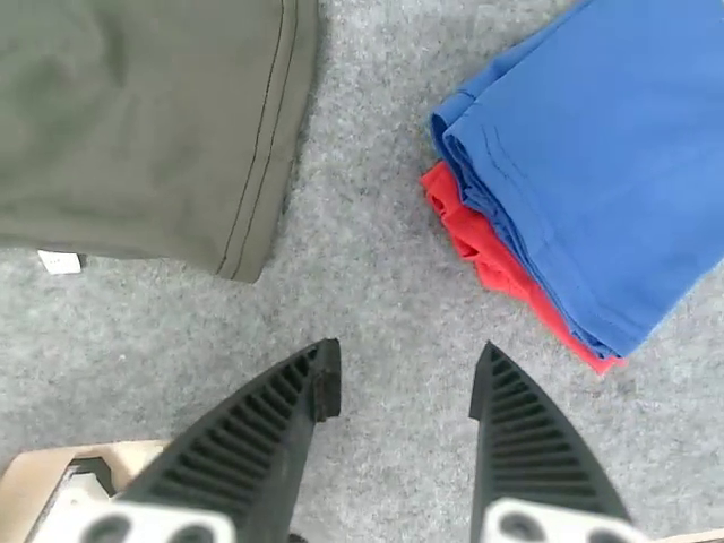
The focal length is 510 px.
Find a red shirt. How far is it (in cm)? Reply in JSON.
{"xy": [484, 255], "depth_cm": 25.4}
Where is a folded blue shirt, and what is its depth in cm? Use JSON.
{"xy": [589, 147], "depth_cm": 24.3}
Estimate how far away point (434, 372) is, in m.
0.268
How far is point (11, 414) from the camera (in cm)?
23.4
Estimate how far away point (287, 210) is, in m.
0.251
